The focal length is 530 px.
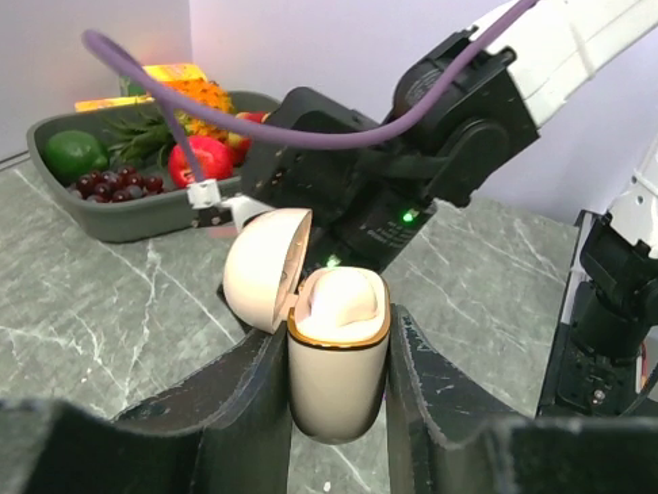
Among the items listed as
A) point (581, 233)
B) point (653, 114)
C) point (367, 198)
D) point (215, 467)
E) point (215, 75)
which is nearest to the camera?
point (215, 467)

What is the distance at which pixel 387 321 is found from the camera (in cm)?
11.7

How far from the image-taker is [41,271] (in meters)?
0.57

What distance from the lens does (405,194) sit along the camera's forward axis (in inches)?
12.91

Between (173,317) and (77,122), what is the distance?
1.153ft

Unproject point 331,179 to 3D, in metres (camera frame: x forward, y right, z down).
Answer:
(0.306, 0.002, -0.039)

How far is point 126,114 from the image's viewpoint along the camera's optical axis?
75.4 cm

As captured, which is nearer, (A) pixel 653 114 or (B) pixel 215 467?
(B) pixel 215 467

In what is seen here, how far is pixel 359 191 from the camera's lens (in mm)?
327

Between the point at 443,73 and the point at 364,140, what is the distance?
0.06 meters

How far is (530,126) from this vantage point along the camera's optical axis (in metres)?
0.30

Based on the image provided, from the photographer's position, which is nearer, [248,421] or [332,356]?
[248,421]

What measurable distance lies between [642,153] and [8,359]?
763 mm

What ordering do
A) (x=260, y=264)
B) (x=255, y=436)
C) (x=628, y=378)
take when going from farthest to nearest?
(x=628, y=378)
(x=260, y=264)
(x=255, y=436)

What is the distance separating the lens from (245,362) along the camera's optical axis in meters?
0.10

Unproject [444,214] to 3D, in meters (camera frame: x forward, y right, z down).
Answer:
(0.729, 0.161, -0.045)

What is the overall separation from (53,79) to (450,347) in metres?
0.67

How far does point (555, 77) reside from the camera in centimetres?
29.5

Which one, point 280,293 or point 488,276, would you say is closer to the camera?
point 280,293

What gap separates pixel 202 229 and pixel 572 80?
0.46 meters

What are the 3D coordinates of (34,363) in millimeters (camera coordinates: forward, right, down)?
(473, -254, 101)

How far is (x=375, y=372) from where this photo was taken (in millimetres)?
112

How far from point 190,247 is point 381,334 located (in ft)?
1.77
